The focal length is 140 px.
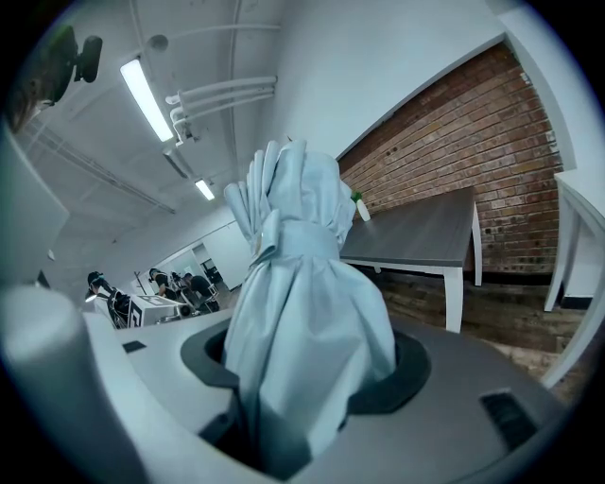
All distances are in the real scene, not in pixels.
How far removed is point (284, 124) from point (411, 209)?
6.274ft

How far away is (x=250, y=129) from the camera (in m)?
2.389

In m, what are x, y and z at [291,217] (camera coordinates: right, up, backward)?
(-0.008, 0.015, -0.103)

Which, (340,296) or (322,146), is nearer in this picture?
(340,296)

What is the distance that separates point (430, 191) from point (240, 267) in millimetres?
4853

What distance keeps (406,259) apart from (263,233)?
0.524 m

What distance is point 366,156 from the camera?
1159mm

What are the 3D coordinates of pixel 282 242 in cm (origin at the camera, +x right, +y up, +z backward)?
(-1.4, -0.3, -9.8)

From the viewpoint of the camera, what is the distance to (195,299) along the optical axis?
2888 millimetres

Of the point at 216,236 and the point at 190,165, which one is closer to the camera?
the point at 190,165

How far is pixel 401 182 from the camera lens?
100.8 cm

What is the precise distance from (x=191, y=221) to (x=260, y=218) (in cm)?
528.4

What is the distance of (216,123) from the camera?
1899mm

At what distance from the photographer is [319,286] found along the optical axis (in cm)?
8.6

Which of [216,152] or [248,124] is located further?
[216,152]

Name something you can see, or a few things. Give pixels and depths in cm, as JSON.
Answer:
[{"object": "cloth", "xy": [305, 302], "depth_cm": 7.6}]

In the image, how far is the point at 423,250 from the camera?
41.1 cm

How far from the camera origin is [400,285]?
4.220 ft
